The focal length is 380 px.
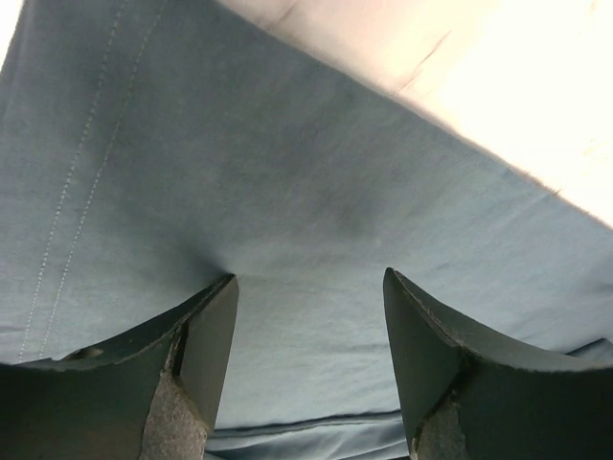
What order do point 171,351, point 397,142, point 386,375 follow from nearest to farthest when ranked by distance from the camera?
point 171,351
point 397,142
point 386,375

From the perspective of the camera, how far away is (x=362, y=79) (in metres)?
0.11

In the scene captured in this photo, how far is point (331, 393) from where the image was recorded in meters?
0.26

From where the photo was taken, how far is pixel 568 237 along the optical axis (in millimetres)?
218

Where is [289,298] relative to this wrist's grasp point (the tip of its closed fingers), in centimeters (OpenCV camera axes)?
(-0.8, 1.2, 2.0)

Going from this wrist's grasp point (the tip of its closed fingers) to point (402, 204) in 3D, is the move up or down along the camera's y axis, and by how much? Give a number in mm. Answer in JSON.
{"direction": "up", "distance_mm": 29}

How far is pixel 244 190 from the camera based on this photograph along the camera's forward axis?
4.76 inches

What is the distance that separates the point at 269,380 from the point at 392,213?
0.13 m

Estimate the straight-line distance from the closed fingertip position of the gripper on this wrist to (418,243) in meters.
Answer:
0.06

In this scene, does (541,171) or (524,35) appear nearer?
(524,35)

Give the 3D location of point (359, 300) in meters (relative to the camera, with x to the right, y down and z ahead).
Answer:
(0.024, 0.035, 0.190)

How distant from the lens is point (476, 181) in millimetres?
156

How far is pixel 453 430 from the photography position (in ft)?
0.24

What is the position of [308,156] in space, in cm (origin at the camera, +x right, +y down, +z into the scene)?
(-0.1, -2.4, 12.0)

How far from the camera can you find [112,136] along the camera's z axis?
0.315ft

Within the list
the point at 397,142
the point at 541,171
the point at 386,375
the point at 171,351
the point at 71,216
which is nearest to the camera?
the point at 171,351

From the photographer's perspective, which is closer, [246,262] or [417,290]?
[417,290]

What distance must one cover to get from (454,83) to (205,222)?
92mm

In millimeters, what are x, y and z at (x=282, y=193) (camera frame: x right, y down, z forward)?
(-10, -13, 126)

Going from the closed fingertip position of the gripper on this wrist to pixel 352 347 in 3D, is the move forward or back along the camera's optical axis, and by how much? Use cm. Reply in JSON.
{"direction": "forward", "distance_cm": 7.4}

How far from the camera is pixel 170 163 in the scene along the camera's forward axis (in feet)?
0.35

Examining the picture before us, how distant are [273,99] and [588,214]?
199 mm

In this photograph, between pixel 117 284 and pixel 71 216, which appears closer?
pixel 71 216

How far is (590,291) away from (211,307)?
308mm

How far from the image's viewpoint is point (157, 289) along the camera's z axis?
139 mm

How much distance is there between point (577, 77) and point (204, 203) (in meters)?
0.14

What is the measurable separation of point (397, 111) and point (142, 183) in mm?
81
